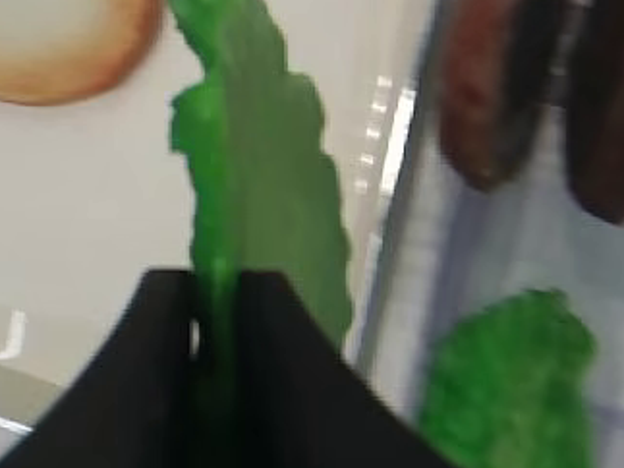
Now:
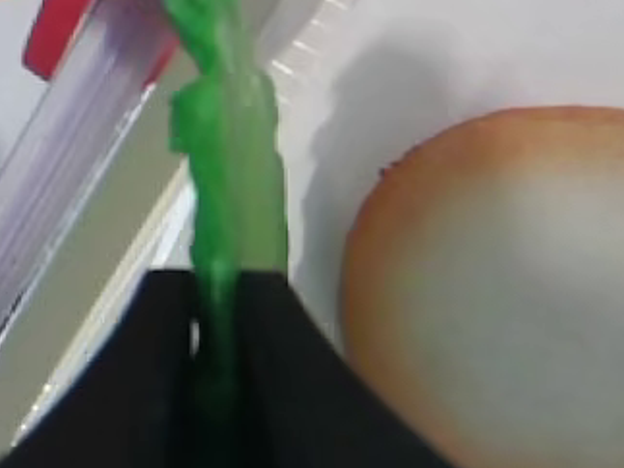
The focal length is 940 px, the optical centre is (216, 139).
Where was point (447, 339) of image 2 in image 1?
out of view
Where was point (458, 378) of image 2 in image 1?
out of view
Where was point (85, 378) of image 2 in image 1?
on the gripper
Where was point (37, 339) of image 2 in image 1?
out of view
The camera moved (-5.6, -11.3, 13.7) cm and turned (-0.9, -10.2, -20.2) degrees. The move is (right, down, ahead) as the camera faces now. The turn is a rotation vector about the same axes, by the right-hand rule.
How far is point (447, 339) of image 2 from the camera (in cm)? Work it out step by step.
In image 1: out of view, so can't triangulate
Depth ≈ 19.9 cm
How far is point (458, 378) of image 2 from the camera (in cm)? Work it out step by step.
In image 1: out of view, so can't triangulate
Depth ≈ 19.7 cm
